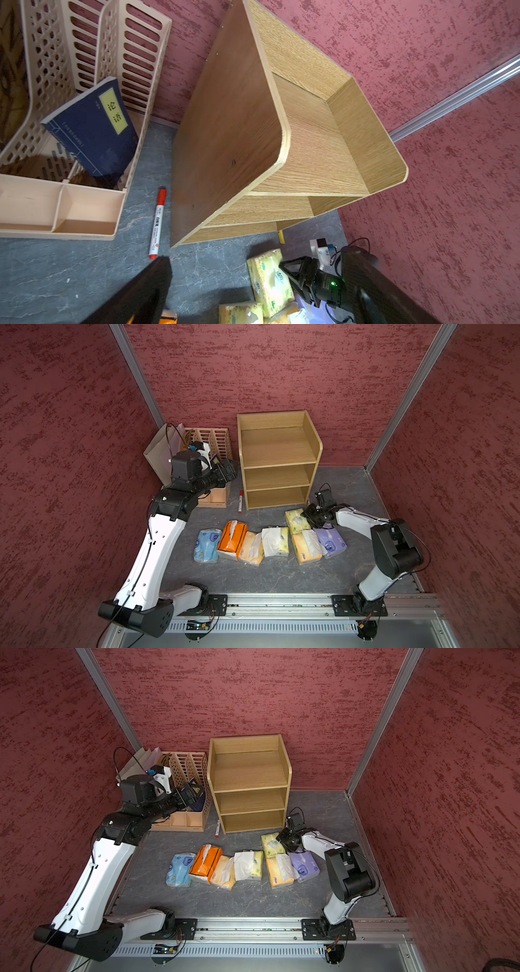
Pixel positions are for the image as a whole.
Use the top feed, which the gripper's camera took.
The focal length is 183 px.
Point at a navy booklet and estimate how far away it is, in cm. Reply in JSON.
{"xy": [92, 131], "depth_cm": 32.5}
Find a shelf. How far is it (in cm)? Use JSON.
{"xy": [238, 126], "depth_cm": 21.3}
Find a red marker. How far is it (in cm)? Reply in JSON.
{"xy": [157, 221], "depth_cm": 41.1}
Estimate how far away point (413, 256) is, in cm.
65.5
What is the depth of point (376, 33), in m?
0.43
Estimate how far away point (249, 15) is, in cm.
23.1
